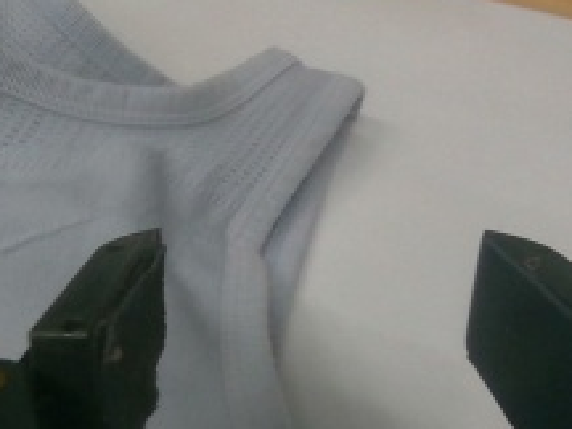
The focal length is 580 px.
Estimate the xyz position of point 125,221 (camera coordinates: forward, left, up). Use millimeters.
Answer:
(216, 61, -3)

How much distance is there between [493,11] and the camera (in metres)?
0.353

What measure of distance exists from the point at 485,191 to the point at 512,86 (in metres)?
0.083

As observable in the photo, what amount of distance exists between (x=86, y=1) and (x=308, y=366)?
9.95 inches

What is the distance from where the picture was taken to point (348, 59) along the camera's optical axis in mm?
308

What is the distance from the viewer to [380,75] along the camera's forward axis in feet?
0.989

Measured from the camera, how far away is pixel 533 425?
8.4cm

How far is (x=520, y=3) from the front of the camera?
39.9cm

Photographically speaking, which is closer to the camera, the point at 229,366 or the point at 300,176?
the point at 229,366

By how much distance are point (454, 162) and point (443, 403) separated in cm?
11.6

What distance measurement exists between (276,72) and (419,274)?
110 mm

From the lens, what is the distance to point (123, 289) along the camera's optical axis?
79 millimetres

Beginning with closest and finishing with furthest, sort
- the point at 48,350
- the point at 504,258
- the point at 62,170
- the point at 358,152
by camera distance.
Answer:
1. the point at 48,350
2. the point at 504,258
3. the point at 62,170
4. the point at 358,152

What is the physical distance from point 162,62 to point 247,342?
169 millimetres

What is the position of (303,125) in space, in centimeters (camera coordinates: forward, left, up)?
(24.8, -0.7, 3.7)

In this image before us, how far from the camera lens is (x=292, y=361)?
0.625 feet

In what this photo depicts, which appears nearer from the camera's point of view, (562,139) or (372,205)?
(372,205)

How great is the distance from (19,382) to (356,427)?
134 millimetres

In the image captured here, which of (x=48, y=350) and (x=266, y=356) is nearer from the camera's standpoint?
(x=48, y=350)

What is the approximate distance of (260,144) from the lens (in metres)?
0.243

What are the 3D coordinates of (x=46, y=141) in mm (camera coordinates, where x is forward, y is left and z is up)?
(235, 99, 30)

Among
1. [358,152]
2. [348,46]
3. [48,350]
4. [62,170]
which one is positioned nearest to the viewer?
[48,350]

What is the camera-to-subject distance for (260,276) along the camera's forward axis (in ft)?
0.672
